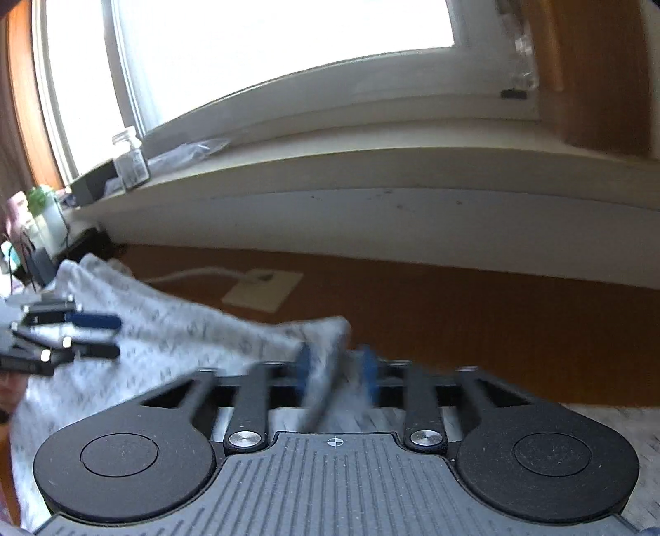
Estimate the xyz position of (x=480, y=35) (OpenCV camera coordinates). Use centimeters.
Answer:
(10.7, -18.5, 15.8)

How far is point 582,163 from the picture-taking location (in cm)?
11.3

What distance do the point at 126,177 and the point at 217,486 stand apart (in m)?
0.424

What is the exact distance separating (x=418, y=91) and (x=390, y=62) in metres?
0.038

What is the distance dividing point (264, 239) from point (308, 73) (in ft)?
0.599

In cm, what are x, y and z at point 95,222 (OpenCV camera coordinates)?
(-52.8, -12.7, 50.7)

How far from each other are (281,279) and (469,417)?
23.7 centimetres

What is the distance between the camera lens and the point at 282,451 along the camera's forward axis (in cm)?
5.5

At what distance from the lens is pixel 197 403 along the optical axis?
69mm

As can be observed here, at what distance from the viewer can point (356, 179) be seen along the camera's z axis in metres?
0.186

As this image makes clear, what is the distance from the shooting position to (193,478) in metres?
0.042

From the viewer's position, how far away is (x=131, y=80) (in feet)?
1.321

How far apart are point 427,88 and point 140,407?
0.871 feet

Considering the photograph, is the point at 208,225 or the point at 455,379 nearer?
the point at 455,379

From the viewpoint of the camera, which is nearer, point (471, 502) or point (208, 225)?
point (471, 502)

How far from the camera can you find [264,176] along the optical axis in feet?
0.717

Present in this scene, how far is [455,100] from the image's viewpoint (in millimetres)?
202

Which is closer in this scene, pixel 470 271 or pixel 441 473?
pixel 441 473

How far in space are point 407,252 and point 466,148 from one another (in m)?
0.122

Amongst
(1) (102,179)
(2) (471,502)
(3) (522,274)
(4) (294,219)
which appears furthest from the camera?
(1) (102,179)

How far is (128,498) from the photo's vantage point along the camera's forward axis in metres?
0.034

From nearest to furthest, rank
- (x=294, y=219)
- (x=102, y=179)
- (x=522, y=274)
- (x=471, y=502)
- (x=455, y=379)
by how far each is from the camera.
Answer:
(x=471, y=502)
(x=455, y=379)
(x=522, y=274)
(x=294, y=219)
(x=102, y=179)

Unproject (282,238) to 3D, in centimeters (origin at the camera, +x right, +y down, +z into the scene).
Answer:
(-5.7, -4.4, 30.9)
